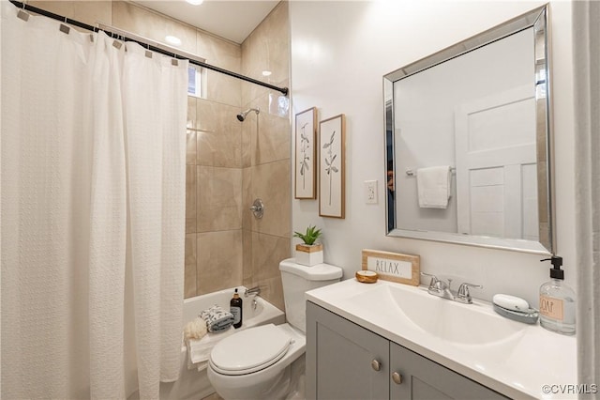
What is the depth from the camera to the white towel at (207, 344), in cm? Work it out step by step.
Opposite edges: (233, 327), (198, 371)
Actual span across the line of sight ≈ 32.0 cm
Apparent span = √((233 - 198)² + (371 - 327)²) = 56 px
Focal length ≈ 260 px
Depth = focal length · actual span / apparent span = 260 · 32.0 / 56 = 148.6 cm
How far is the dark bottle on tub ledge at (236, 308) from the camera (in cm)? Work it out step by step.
Opposite edges: (236, 288), (236, 328)
Actual span across the line of sight ≈ 27.8 cm
Apparent span = 328 - 288 = 40 px
Depth = focal length · actual span / apparent span = 260 · 27.8 / 40 = 180.7 cm
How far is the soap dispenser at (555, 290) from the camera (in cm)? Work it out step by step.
Opposite edges: (558, 256), (556, 332)
Actual span across the line of sight ≈ 21.1 cm
Apparent span = √((558 - 556)² + (332 - 256)²) = 76 px
Depth = focal length · actual span / apparent span = 260 · 21.1 / 76 = 72.2 cm
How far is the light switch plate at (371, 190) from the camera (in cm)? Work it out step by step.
Opposite edges: (371, 180), (371, 204)
Actual span across the line of sight ≈ 11.8 cm
Apparent span = 204 - 180 = 24 px
Depth = focal length · actual span / apparent span = 260 · 11.8 / 24 = 127.8 cm
